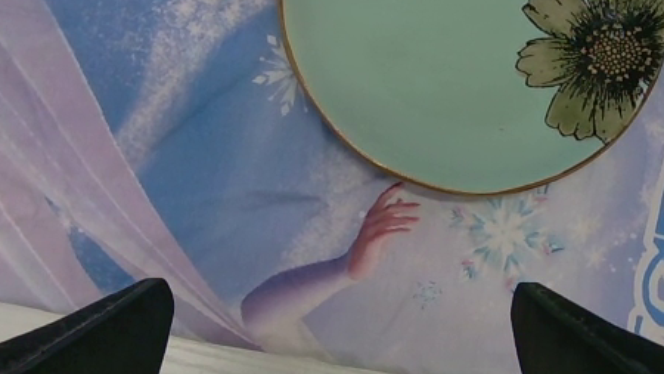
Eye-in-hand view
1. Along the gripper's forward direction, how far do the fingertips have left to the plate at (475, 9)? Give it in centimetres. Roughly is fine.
19
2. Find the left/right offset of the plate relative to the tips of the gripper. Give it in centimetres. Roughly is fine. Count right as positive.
+6
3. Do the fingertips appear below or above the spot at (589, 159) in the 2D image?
below
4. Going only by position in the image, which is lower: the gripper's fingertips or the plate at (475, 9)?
the gripper's fingertips
